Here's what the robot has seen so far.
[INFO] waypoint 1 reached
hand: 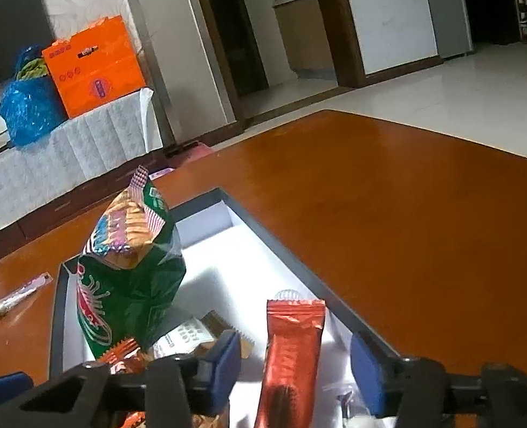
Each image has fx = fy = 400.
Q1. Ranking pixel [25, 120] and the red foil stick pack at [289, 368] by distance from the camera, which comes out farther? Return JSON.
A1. {"estimate": "pixel [25, 120]"}

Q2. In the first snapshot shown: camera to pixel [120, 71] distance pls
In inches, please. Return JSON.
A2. {"estimate_in": 68.5}

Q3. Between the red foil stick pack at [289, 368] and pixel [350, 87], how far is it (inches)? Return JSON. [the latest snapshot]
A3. {"estimate_in": 116.8}

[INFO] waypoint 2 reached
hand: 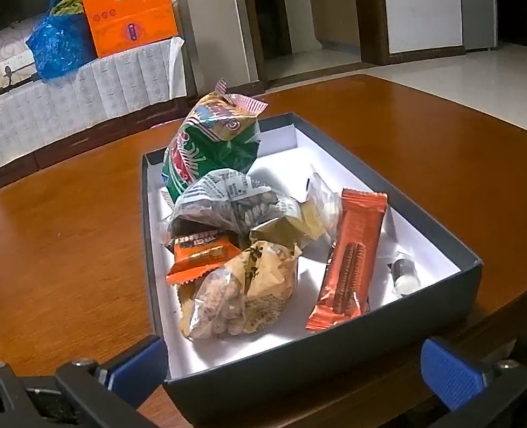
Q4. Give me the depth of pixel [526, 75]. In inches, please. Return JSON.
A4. {"estimate_in": 91.3}

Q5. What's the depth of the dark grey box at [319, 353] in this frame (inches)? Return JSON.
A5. {"estimate_in": 7.4}

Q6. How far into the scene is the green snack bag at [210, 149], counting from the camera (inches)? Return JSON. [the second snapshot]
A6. {"estimate_in": 12.6}

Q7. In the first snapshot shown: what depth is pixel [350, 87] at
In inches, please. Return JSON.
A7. {"estimate_in": 113.8}

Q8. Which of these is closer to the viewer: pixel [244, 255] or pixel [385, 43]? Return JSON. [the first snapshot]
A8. {"estimate": "pixel [244, 255]"}

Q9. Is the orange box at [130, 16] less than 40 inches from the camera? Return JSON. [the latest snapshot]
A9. {"estimate": false}

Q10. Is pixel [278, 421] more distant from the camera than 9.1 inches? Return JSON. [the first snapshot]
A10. {"estimate": false}

